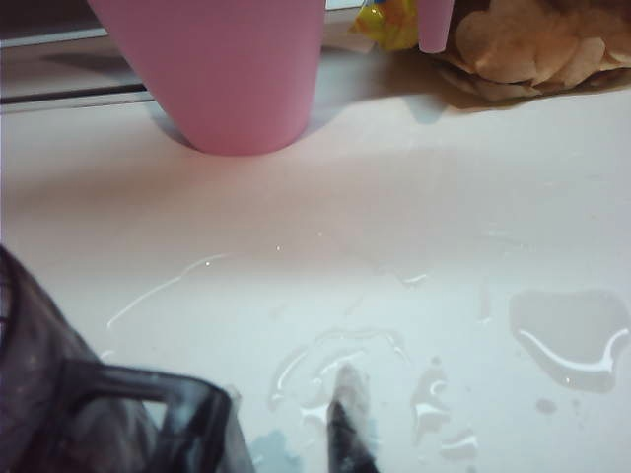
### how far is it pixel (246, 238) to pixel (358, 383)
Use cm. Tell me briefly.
9.3 centimeters

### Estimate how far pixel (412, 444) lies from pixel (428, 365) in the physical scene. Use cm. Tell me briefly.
Around 2.8 centimeters, point to point.

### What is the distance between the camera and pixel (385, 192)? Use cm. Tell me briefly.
About 23.0 centimeters.

